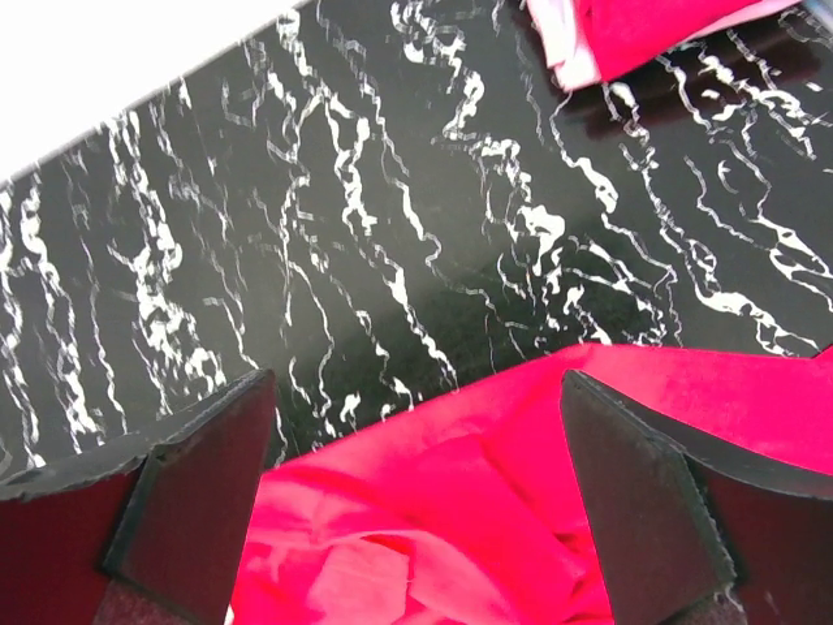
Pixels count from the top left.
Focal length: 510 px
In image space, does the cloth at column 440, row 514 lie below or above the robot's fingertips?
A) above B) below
B
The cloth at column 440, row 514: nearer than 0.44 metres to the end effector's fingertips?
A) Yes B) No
A
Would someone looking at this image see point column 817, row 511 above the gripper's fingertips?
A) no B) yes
A
